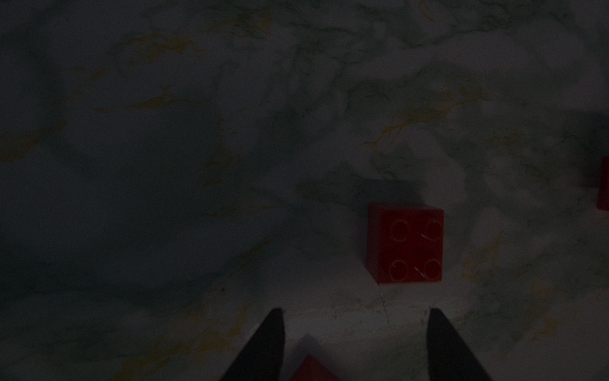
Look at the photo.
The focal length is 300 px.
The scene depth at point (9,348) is 14.1 cm.
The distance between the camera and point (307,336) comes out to 15.1 cm.
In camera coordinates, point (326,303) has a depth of 15.0 cm.
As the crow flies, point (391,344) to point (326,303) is 4.1 cm.
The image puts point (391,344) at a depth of 15.5 cm.
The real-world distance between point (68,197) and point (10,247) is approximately 2.6 cm.
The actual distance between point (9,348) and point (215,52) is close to 13.6 cm.
